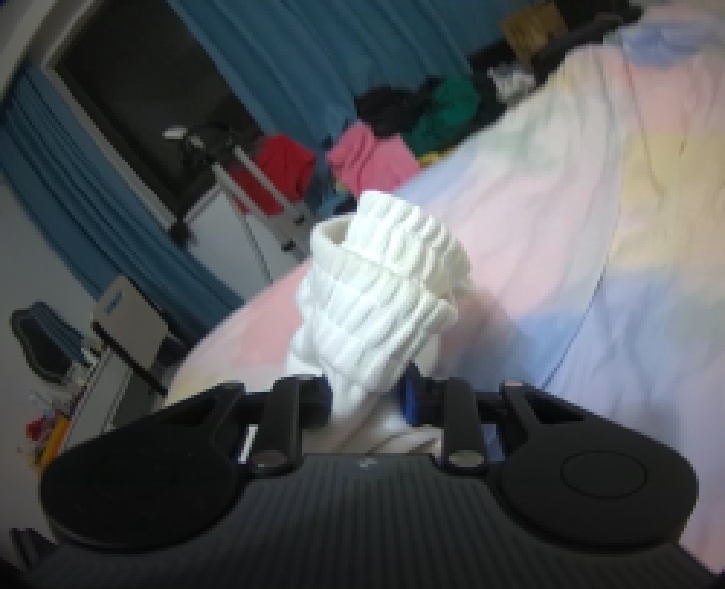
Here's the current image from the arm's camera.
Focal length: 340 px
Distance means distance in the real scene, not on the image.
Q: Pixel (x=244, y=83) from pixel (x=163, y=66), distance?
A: 60.3 centimeters
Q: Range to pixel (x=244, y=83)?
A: 119.6 centimeters
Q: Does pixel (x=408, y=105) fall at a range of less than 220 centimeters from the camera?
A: yes
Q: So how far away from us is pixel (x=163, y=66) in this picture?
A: 123.3 centimeters
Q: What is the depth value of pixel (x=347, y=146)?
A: 124.3 centimeters
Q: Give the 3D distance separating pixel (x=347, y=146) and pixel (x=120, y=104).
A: 139.5 centimeters
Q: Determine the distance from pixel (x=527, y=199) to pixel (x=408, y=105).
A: 90.6 centimeters
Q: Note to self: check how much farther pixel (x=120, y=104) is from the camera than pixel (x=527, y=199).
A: 92.4 centimeters
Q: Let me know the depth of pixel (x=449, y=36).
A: 116.9 centimeters
